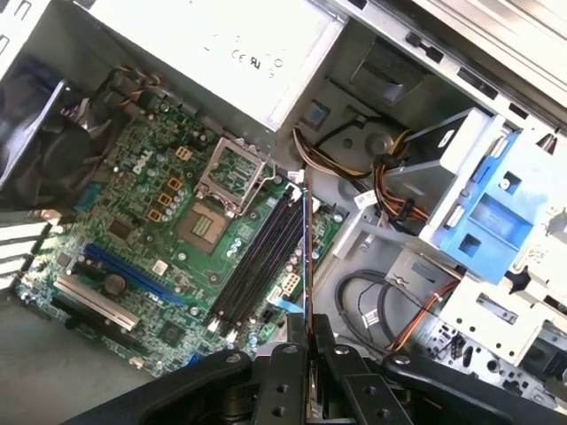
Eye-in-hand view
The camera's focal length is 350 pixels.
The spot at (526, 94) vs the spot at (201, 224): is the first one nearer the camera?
yes
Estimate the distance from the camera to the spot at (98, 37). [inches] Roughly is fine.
Its depth is about 9 inches.
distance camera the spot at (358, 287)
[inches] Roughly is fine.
15 inches, roughly.
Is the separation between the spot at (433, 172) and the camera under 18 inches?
yes
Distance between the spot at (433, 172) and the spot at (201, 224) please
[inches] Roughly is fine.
Close to 9 inches.
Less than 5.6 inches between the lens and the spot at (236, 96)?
no
